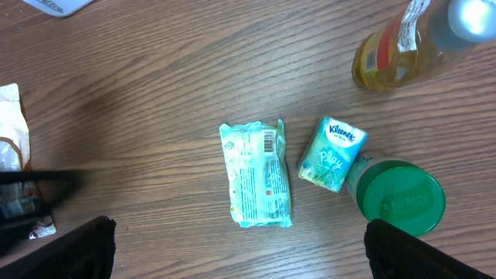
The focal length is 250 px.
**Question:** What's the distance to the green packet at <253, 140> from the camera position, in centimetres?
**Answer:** 29.2cm.

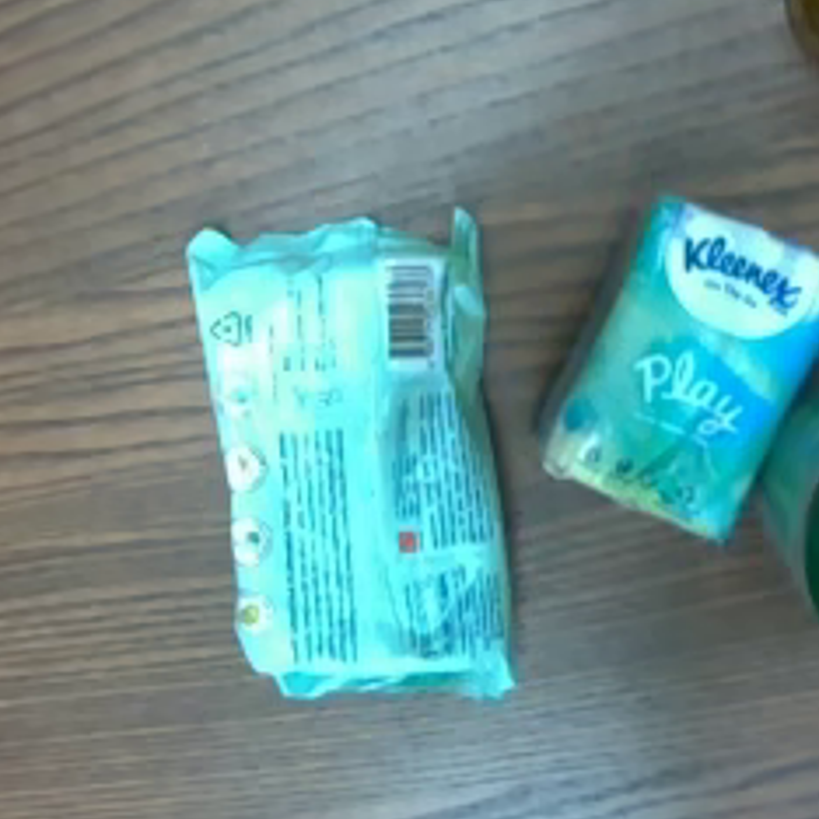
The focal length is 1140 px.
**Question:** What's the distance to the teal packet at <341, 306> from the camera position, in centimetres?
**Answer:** 29.3cm.

